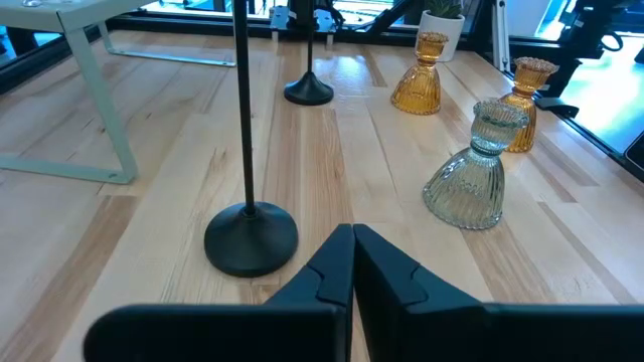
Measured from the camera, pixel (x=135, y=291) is 212 millimeters away.
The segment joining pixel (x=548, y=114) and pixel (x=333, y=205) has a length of 393 millimeters.
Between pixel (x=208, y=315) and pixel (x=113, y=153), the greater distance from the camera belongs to pixel (x=113, y=153).
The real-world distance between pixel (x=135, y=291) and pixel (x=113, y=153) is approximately 177 millimeters.
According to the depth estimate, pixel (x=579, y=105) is 484 millimeters from the camera.
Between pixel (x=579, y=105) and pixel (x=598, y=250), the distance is 315 millimeters.
